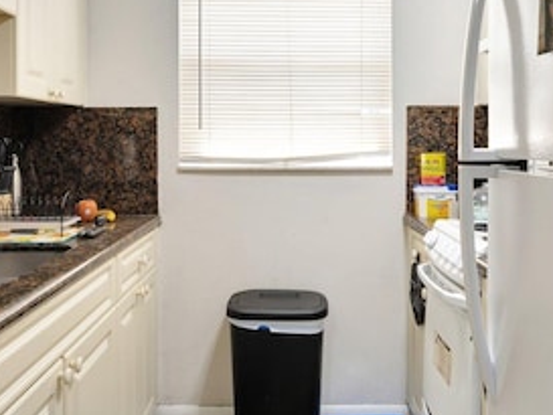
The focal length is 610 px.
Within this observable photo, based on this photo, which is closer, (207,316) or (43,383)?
(43,383)

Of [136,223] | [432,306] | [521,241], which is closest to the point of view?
[521,241]

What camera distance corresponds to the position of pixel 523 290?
975mm

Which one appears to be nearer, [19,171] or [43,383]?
[43,383]

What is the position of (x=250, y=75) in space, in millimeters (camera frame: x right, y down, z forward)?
(-119, -600, 2719)

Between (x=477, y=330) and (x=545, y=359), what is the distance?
0.66ft

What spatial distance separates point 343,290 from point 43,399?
62.9 inches

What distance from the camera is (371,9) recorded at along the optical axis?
2.68 metres

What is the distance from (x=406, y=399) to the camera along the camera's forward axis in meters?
2.82

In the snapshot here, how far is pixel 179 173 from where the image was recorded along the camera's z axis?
2.78 meters

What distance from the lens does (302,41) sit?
2706mm

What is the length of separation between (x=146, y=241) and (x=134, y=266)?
224 millimetres

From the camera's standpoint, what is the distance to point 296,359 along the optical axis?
243 cm

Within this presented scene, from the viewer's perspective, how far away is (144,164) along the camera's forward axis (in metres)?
2.77

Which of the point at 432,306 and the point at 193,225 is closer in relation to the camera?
the point at 432,306

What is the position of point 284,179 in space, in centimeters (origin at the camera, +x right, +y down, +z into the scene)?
(4, -14, 277)

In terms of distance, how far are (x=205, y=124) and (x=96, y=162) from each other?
20.8 inches

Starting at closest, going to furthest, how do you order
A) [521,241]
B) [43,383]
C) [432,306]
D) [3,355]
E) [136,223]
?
[521,241], [3,355], [43,383], [432,306], [136,223]

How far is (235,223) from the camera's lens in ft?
9.15

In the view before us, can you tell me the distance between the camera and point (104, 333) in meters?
1.92

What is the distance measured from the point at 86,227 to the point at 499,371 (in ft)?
5.54

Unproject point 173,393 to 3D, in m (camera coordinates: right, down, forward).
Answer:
(-0.46, 0.82, 2.84)

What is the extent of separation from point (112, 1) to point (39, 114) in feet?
2.04
